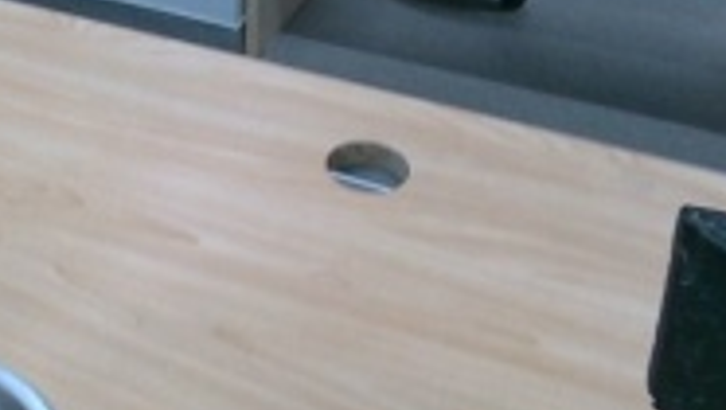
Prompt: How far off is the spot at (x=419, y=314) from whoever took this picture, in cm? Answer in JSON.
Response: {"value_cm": 43}

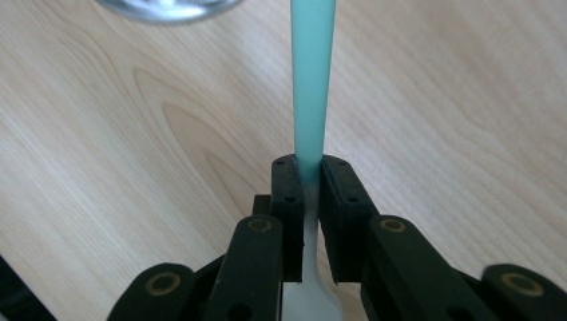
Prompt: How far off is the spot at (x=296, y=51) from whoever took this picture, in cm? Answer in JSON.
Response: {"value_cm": 7}

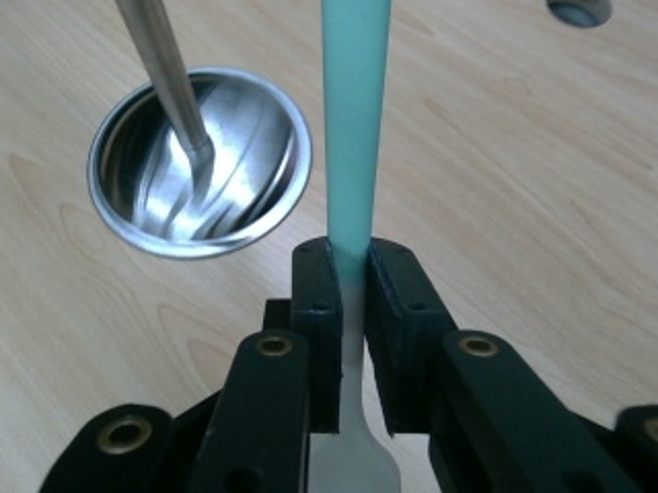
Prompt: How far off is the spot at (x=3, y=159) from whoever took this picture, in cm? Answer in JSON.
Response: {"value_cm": 29}

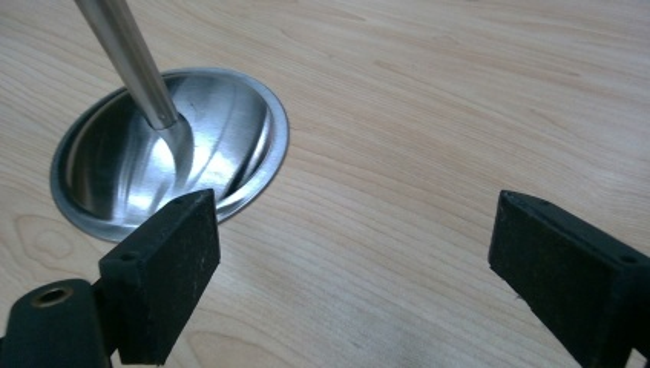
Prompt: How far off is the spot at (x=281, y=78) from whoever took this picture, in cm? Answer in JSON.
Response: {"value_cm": 25}

